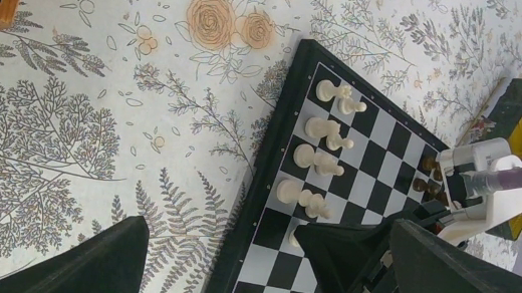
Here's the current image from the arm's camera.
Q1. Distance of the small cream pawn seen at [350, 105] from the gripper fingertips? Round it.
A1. approx. 25 centimetres

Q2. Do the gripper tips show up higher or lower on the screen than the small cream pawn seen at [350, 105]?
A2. lower

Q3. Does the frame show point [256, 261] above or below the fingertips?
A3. below

